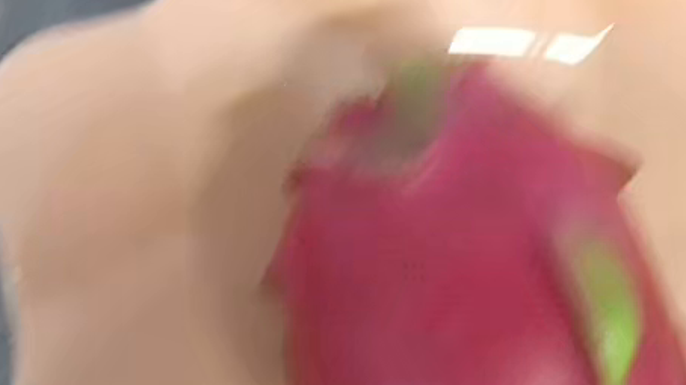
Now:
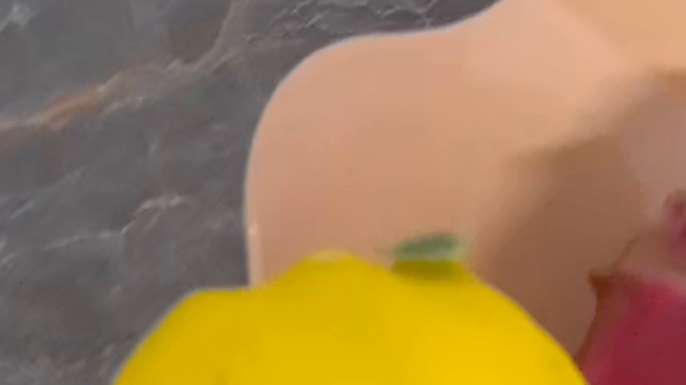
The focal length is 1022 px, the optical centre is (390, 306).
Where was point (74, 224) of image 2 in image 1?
out of view
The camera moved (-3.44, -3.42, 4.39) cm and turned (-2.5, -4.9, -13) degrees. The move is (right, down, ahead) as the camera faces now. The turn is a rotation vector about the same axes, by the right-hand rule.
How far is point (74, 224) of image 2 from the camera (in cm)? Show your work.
Match in image 1: out of view, so can't triangulate
Depth ≈ 23.7 cm
